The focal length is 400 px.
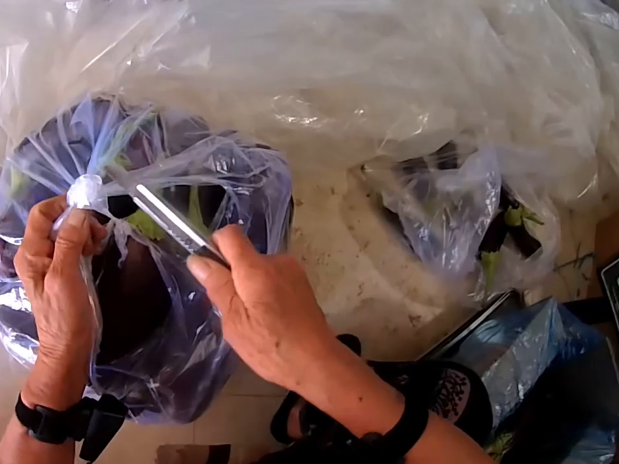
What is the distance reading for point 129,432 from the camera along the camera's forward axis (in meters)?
0.610

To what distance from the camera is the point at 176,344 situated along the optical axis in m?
0.355

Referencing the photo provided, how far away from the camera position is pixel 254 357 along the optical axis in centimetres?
24.4

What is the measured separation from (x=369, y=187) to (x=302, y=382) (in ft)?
2.075

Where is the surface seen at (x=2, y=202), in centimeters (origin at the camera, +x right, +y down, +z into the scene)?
(-37.4, -3.9, 39.0)

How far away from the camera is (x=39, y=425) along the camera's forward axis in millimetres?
250

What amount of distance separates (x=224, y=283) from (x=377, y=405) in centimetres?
13.2

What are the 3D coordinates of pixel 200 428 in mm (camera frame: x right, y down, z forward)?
(-188, 369, 670)

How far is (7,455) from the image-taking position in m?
0.236

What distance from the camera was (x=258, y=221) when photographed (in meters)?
0.326

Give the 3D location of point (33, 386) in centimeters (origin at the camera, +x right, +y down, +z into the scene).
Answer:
(-21.7, 12.9, 25.1)

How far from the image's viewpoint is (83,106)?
0.372 m

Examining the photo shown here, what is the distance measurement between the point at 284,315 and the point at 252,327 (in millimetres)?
21

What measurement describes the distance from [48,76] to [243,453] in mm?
652

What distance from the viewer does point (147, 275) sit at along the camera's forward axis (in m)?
0.318

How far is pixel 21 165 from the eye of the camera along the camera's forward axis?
38.2 cm

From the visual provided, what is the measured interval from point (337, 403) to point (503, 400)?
35.3cm
